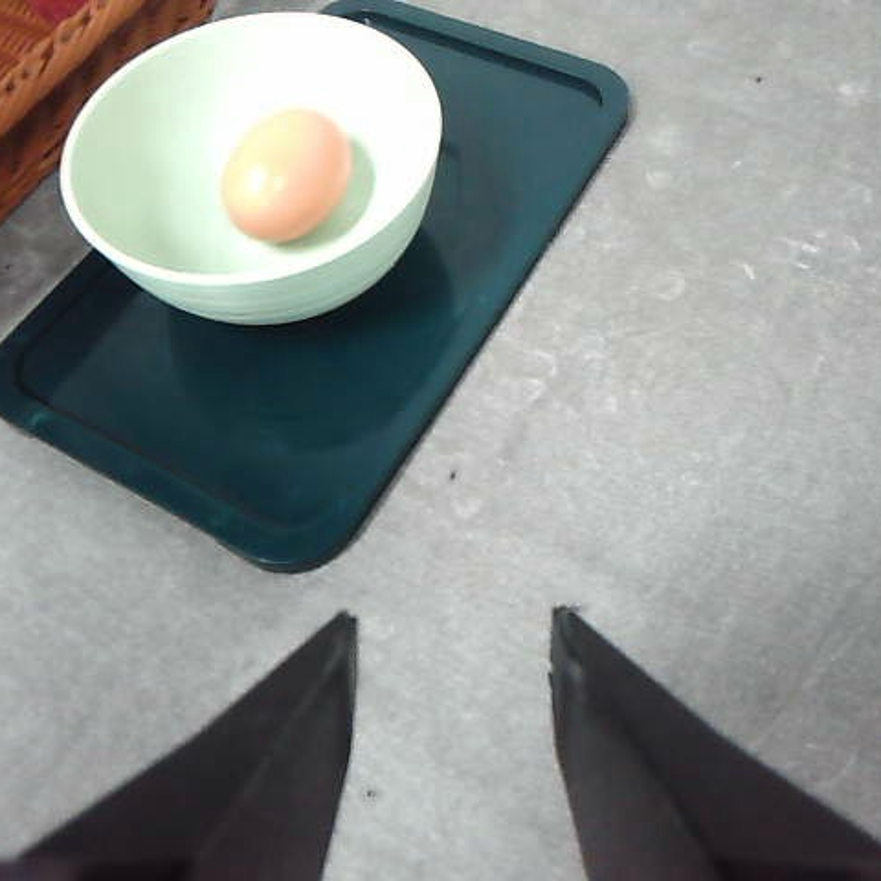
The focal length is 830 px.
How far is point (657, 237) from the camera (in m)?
0.339
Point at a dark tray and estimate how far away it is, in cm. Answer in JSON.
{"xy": [270, 435], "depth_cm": 30.2}
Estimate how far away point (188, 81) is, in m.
0.327
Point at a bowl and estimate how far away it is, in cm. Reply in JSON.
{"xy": [155, 133], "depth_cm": 32.1}
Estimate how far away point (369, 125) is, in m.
0.334
